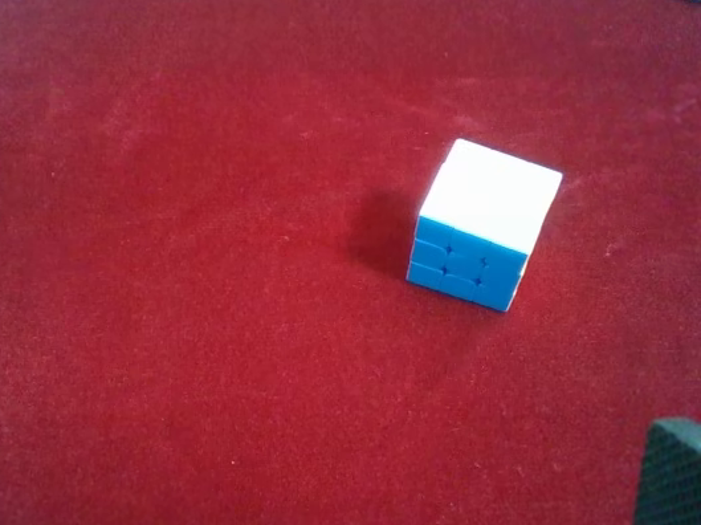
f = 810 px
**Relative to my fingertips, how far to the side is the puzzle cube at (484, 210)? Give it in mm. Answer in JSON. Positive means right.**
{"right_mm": 98}

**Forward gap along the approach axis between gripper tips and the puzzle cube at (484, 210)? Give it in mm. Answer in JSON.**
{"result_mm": 275}

